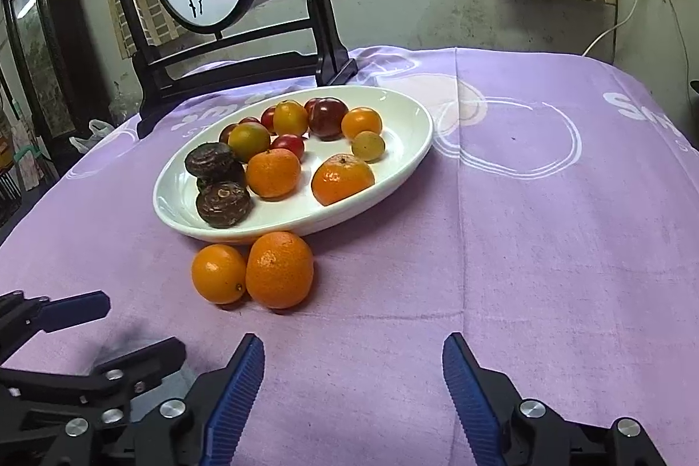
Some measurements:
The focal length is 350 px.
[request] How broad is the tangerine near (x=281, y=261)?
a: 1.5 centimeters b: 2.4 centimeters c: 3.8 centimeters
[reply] c
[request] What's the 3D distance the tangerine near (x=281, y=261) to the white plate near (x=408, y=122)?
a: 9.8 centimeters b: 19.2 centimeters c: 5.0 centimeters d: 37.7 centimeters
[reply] b
